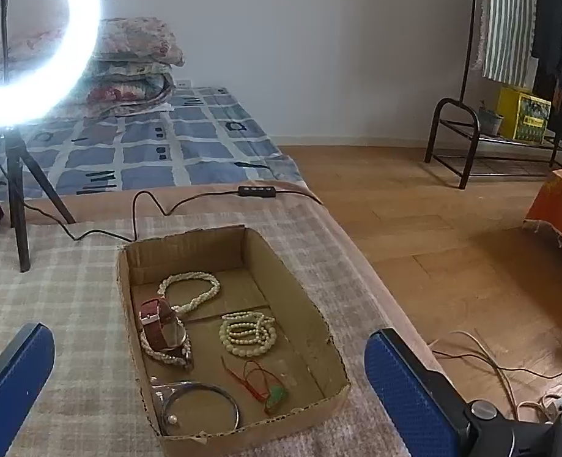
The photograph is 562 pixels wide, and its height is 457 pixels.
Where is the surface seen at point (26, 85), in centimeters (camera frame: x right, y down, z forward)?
(-30.7, -17.9, 36.2)

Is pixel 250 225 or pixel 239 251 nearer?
pixel 239 251

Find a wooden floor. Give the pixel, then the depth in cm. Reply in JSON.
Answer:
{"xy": [477, 255], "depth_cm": 121.7}

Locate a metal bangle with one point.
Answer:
(199, 406)

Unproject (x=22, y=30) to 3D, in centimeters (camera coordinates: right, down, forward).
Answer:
(-107.3, -86.6, 116.9)

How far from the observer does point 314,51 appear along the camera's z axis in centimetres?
168.1

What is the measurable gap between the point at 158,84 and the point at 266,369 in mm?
1047

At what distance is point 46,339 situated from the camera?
0.303 feet

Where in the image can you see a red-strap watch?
(159, 323)

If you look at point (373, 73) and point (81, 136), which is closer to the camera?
point (81, 136)

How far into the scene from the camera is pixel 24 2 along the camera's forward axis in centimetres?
110.6

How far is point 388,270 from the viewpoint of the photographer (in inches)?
43.14

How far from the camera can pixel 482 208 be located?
1542 millimetres

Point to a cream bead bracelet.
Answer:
(247, 331)

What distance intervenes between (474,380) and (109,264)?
0.820 m

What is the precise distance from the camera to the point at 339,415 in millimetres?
329

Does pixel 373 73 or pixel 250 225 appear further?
pixel 373 73

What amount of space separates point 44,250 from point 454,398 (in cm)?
55.0

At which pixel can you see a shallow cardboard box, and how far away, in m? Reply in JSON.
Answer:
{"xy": [325, 330], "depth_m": 0.346}

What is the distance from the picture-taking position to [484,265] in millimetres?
1164

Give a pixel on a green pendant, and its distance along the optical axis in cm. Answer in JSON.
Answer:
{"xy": [273, 396], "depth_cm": 32.5}

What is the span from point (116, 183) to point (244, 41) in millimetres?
1157

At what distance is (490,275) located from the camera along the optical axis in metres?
1.122
